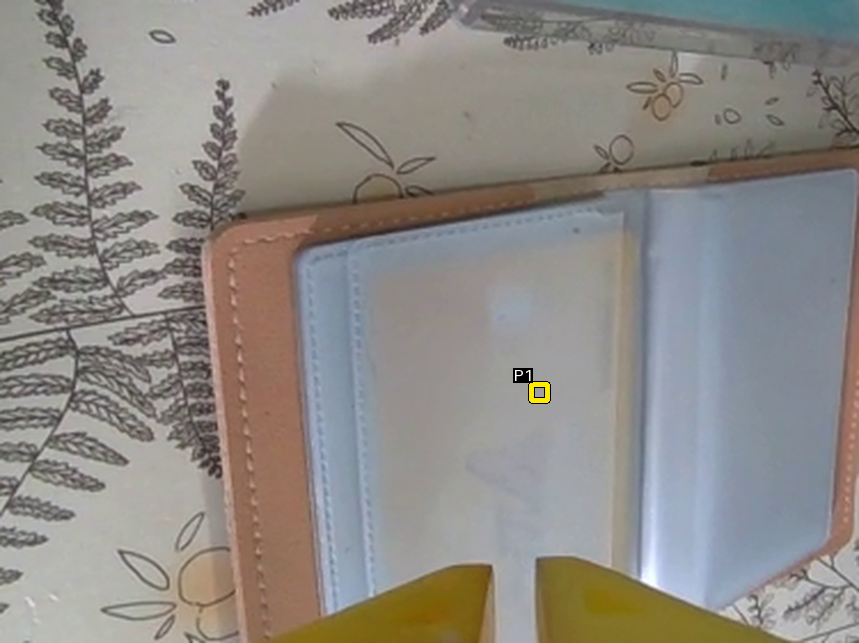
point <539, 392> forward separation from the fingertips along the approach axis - 6.6 centimetres
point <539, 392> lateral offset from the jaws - right: 0.5 centimetres
